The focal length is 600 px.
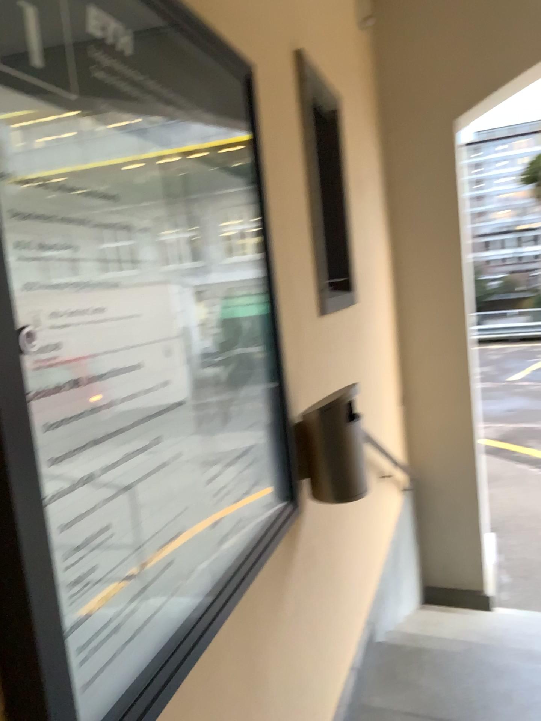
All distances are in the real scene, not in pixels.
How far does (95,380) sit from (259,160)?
3.38ft

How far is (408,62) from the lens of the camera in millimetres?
3832

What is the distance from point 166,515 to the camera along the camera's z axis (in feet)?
3.23

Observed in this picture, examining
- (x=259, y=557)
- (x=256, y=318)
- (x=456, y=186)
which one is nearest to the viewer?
(x=259, y=557)

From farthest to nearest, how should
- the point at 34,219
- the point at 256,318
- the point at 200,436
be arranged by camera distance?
the point at 256,318, the point at 200,436, the point at 34,219

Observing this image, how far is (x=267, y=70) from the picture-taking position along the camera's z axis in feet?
5.59

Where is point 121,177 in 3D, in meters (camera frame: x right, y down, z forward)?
(-0.23, -0.27, 0.94)

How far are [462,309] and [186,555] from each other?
3.24 meters

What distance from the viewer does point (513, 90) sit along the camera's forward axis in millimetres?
3617

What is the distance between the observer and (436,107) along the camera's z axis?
381cm

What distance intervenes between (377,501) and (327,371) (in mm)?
684

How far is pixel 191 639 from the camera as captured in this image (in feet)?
3.42

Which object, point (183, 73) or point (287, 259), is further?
point (287, 259)

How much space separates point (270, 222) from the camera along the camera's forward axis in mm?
1806

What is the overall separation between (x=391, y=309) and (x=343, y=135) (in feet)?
4.95

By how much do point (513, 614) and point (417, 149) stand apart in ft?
9.51

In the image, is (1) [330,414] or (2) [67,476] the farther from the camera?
(1) [330,414]

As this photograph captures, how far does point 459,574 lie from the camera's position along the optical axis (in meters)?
4.15

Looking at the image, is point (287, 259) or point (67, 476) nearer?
point (67, 476)

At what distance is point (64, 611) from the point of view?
733mm

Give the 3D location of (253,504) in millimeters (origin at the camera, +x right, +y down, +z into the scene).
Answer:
(-36, 350, 1391)

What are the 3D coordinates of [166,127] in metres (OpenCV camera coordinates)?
(-0.19, -0.41, 1.10)

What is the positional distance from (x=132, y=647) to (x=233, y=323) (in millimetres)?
682
